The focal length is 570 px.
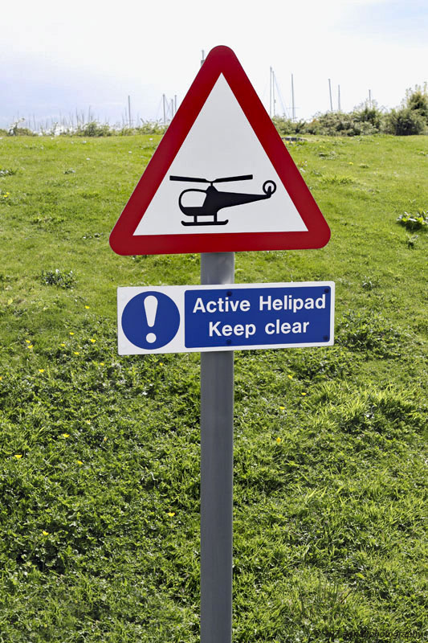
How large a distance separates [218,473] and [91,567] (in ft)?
5.45

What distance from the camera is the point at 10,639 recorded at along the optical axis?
2660 millimetres

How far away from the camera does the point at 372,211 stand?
26.9 feet

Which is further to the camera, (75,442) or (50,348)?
(50,348)

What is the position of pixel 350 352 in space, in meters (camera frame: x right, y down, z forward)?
(1.25, 0.28, 5.17)

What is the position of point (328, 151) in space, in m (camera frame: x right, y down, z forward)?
(2.36, -3.49, 11.62)

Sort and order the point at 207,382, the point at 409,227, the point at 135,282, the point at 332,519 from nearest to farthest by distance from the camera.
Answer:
1. the point at 207,382
2. the point at 332,519
3. the point at 135,282
4. the point at 409,227

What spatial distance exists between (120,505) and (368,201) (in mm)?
6599

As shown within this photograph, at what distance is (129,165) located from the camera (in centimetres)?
960

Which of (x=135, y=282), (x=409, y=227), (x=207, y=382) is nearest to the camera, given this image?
(x=207, y=382)

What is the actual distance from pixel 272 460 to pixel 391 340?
2101 millimetres

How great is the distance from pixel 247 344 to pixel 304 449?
2450mm

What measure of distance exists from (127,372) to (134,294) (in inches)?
120

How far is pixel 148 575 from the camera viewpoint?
3023 millimetres

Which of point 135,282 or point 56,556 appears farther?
point 135,282

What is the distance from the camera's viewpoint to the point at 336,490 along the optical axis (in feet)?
11.7

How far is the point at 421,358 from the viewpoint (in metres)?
5.09

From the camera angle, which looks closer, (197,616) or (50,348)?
(197,616)

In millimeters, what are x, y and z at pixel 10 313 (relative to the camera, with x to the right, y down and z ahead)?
(-1924, -72, 5355)

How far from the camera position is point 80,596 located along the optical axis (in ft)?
9.38

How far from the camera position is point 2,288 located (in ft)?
18.9

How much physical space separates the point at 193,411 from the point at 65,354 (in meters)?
1.29

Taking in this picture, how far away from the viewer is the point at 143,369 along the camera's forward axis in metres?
4.76
